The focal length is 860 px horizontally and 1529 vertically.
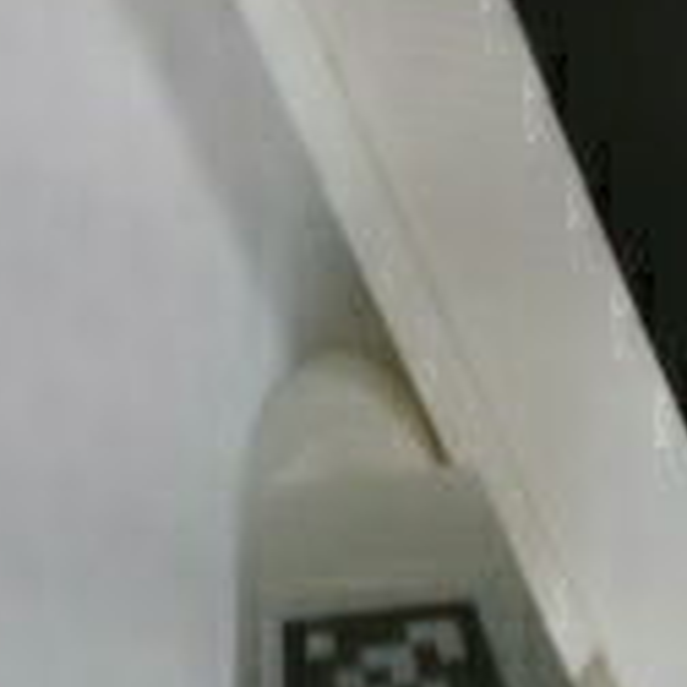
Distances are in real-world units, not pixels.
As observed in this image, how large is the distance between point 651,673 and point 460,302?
1.66 inches

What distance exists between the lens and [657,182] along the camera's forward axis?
0.466 ft

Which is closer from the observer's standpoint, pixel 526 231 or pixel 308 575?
pixel 308 575

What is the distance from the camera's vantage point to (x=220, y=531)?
0.141 m

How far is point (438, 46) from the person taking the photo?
0.358 feet

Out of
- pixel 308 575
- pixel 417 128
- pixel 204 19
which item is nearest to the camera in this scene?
pixel 308 575

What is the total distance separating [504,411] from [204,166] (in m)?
0.051

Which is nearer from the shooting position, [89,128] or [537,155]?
[537,155]

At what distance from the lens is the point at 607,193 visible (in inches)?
5.58

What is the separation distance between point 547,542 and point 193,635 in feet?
0.197

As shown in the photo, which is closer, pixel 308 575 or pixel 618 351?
pixel 308 575

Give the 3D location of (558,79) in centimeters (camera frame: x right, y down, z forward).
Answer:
(3.5, -2.4, 13.9)

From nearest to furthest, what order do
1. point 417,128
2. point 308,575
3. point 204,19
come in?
point 308,575, point 417,128, point 204,19

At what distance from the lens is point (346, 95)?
0.109m

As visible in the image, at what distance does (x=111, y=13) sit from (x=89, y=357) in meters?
0.030

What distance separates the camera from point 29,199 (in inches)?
5.25

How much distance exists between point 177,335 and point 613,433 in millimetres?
67

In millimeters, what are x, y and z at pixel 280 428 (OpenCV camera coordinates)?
(-10, 7, 131)

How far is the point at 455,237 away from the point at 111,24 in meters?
0.056

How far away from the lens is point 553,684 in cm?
7.5

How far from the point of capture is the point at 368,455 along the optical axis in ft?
0.389

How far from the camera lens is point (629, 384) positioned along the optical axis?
0.116 m

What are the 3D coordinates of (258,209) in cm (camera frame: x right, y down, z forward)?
(-1.3, -1.2, 13.5)
